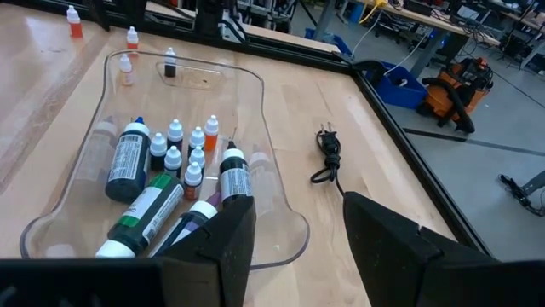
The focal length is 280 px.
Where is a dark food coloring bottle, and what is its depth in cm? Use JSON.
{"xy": [133, 231], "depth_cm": 22.8}
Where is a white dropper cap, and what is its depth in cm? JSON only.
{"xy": [174, 135], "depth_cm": 31.6}
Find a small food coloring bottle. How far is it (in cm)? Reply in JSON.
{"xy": [210, 128], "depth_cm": 33.6}
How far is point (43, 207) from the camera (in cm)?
25.3
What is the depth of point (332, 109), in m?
0.539
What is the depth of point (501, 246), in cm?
163.8
